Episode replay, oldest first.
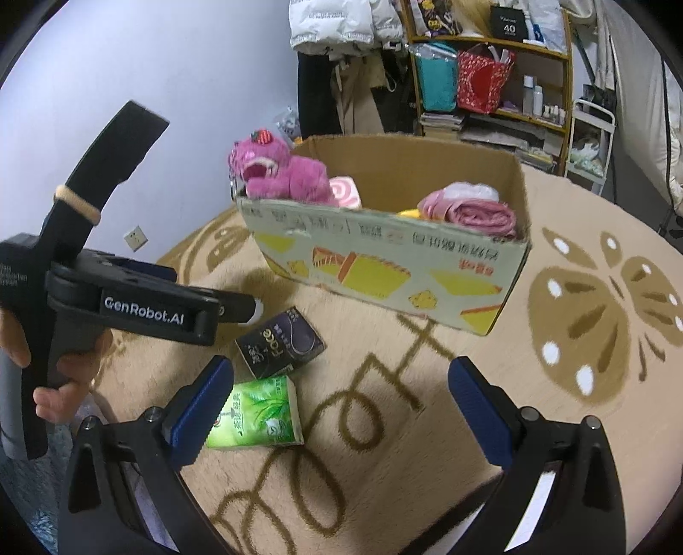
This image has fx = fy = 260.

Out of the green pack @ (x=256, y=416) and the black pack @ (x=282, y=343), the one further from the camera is the black pack.
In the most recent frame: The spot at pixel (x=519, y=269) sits 0.137 meters from the camera.
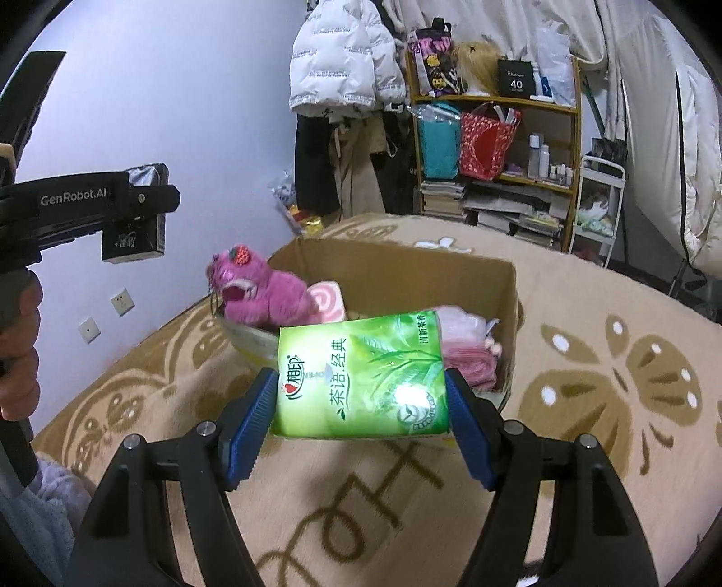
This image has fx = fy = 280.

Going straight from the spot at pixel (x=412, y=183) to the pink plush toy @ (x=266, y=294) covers 1.147 meters.
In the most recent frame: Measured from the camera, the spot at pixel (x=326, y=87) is 0.714 meters away.
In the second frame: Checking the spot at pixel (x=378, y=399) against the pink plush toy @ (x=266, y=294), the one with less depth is the spot at pixel (x=378, y=399).
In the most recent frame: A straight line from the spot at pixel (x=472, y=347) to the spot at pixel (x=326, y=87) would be 0.929 meters long.
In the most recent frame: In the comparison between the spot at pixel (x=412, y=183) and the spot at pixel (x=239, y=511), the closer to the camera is the spot at pixel (x=239, y=511).
